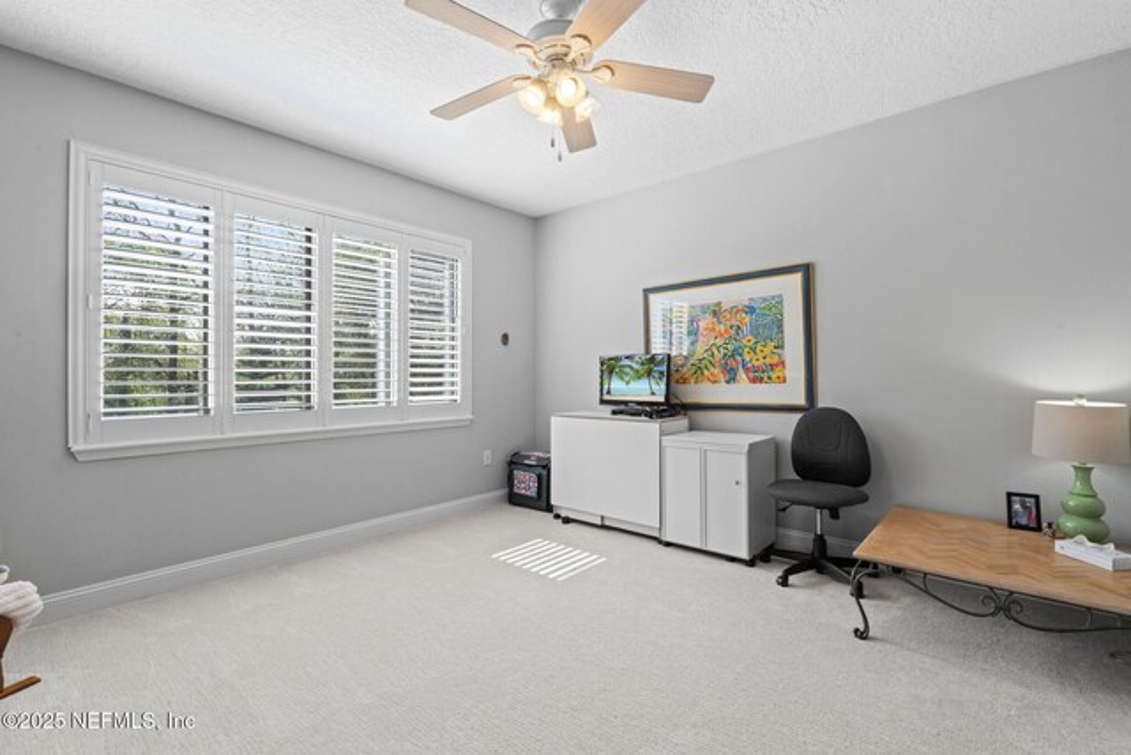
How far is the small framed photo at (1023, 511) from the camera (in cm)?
256.0
